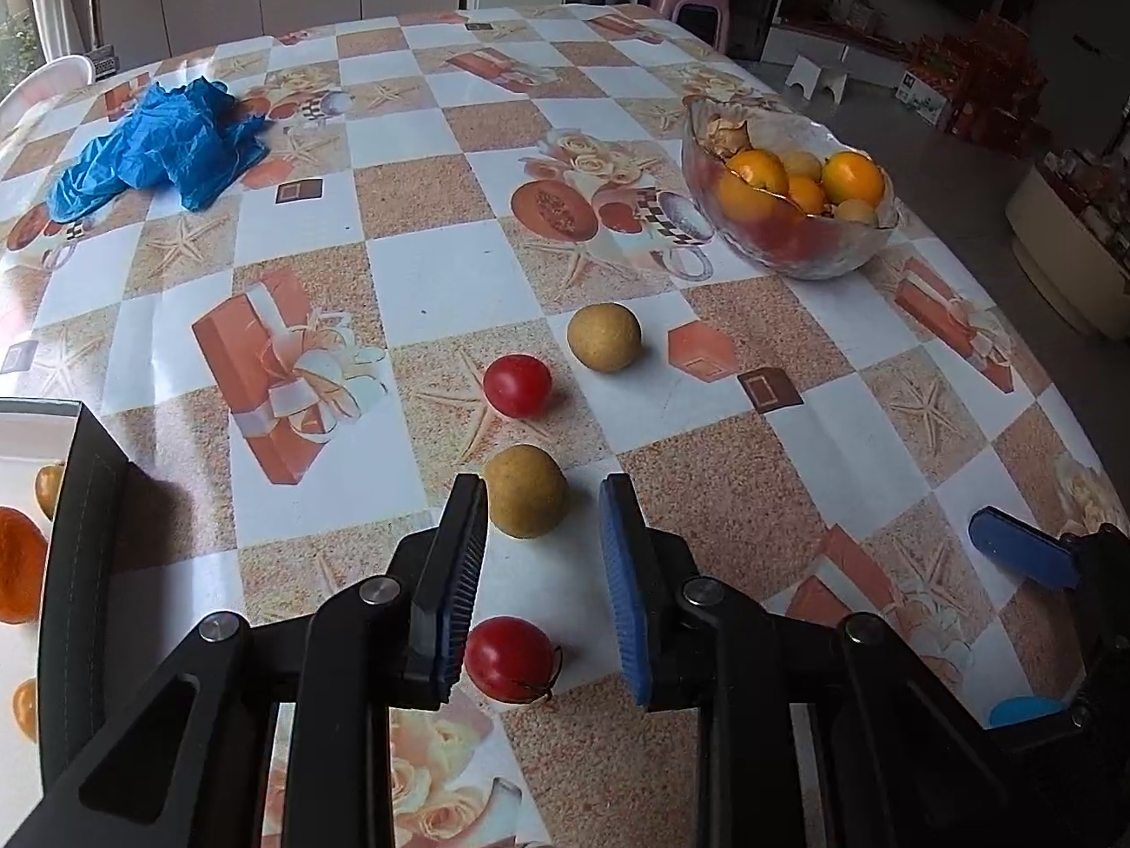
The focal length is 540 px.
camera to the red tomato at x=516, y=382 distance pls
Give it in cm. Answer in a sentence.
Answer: Along the camera's viewing axis, the red tomato at x=516, y=382 is 17.3 cm out.
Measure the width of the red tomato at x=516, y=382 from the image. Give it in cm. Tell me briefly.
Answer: For the red tomato at x=516, y=382, the width is 2.2 cm.
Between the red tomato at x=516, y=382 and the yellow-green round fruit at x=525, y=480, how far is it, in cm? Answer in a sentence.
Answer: The distance separating the yellow-green round fruit at x=525, y=480 and the red tomato at x=516, y=382 is roughly 3.7 cm.
